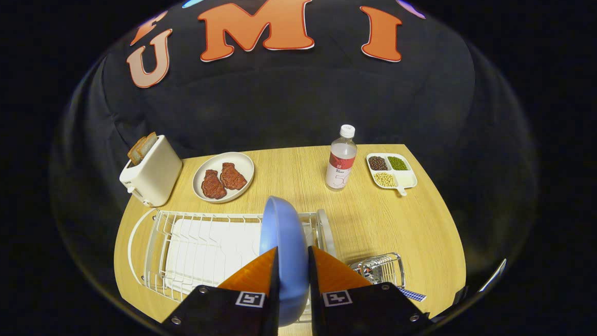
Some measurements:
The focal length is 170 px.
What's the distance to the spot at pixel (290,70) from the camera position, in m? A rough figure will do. Approx. 0.43 meters.
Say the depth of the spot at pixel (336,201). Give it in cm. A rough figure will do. Approx. 41 centimeters.
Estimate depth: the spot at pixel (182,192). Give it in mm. Approx. 439 millimeters.
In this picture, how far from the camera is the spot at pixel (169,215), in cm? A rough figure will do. Approx. 36 centimeters.
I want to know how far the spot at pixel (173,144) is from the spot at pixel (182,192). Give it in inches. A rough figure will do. Approx. 14 inches.
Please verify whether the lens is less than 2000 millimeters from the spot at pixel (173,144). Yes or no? Yes.
